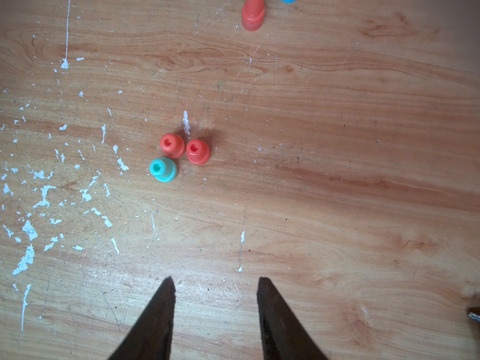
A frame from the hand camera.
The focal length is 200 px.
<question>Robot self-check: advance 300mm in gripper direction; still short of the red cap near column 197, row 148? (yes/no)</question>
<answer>No</answer>
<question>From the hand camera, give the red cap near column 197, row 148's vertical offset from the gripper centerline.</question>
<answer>Up by 17mm</answer>
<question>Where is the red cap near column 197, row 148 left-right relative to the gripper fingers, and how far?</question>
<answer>Left by 22mm</answer>
